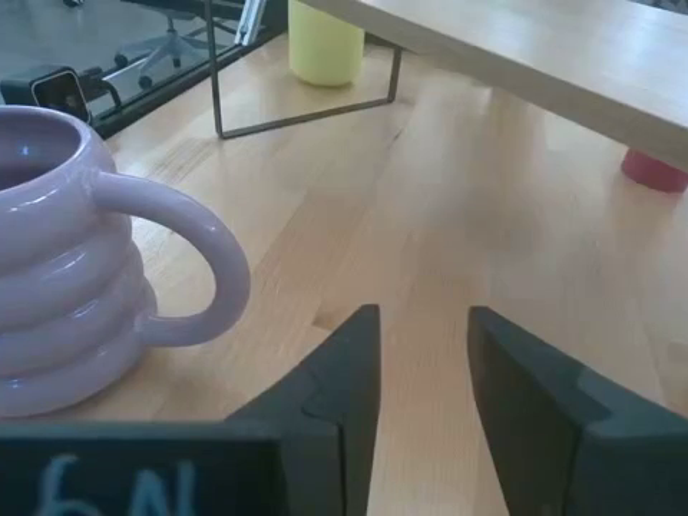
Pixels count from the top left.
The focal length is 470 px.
How far past the fingertips, in the pointing direction, is the handle? 2.6 inches
Sideways, where's the handle compared to the fingertips? 3.9 inches to the left
